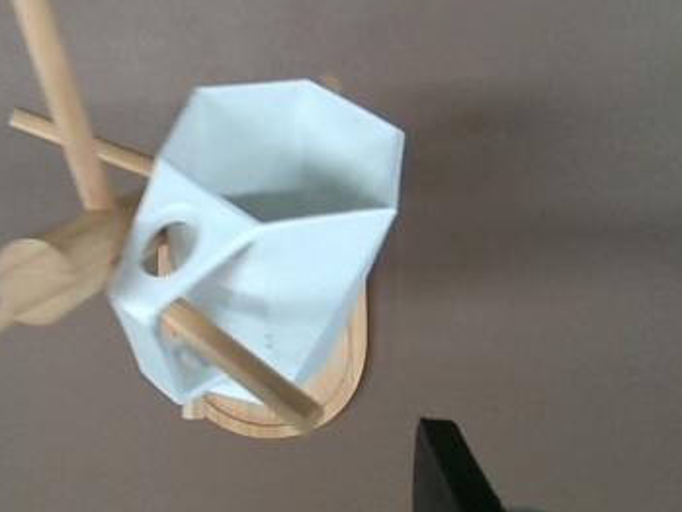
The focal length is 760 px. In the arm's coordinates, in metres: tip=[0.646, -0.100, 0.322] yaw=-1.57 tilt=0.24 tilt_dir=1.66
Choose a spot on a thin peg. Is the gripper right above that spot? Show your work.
Thin peg: at (239, 360)
Going straight down, the gripper lands at: (243, 383)
Offset right in the picture ≈ -0.002 m
Offset up in the picture ≈ 0.006 m
Picture right, in the arm's axes = (cos(yaw), sin(yaw)) = (cos(-1.57), sin(-1.57)) = (0.001, -1.000)
Picture up, in the arm's axes = (-sin(yaw), cos(yaw)) = (1.000, 0.001)
Move = offset right * picture right + offset up * picture up = -0.002 * (0.001, -1.000) + 0.006 * (1.000, 0.001) = (0.006, 0.002) m
New position = tip + move = (0.646, -0.100) + (0.006, 0.002) = (0.652, -0.098) m
Length of the move = sqrt(0.006^2 + 0.002^2) = 0.006 m
Lined up (within 0.02 m)? 0.006 < 0.02, so yes
